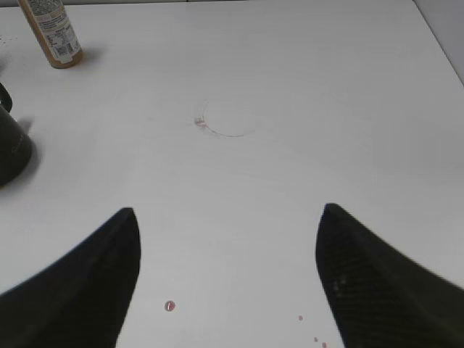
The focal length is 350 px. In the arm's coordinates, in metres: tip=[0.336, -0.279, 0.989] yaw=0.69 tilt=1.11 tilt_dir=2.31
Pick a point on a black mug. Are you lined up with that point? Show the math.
Black mug: pixel (12, 149)
Where the gripper would land if lowered vertically: below the picture
Gap right in the picture ≈ -0.244 m
Gap up in the picture ≈ 0.198 m
Picture right, in the arm's axes = (cos(yaw), sin(yaw)) = (cos(0.69), sin(0.69)) = (0.771, 0.637)
Picture up, in the arm's axes = (-sin(yaw), cos(yaw)) = (-0.637, 0.771)
Move = gap right × picture right + gap up × picture up = -0.244 × (0.771, 0.637) + 0.198 × (-0.637, 0.771) = (-0.314, -0.003) m
New position = tip + move = (0.336, -0.279) + (-0.314, -0.003) = (0.022, -0.282) m
Length of the move = √((-0.314)² + (-0.003)²) = 0.314 m
Lined up (within 0.02 m)? 0.314 ≥ 0.02, so no
